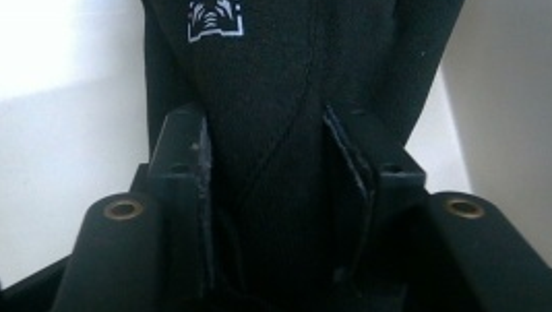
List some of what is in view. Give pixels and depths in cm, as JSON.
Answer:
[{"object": "pale tray floor", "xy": [7, 108], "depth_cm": 13.4}, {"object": "glove", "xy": [294, 25], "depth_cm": 10.0}]

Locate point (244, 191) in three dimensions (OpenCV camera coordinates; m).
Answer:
(-0.007, 0.008, 0.099)

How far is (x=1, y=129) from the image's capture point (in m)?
0.134

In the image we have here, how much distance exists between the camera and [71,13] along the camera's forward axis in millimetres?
140

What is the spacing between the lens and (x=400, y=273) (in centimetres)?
8.6

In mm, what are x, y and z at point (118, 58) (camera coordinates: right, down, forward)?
(-52, -32, 145)

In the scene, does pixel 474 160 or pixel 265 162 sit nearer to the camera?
pixel 265 162

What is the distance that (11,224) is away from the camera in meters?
0.134

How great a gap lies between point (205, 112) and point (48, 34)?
76mm

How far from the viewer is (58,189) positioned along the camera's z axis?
139mm

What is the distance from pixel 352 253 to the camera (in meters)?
0.089

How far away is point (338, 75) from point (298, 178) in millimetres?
26

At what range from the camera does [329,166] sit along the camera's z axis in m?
0.101

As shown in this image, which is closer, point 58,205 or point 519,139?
point 58,205

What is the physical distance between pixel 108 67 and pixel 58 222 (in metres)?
0.053

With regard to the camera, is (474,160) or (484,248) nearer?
(484,248)

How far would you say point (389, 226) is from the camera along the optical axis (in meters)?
0.083
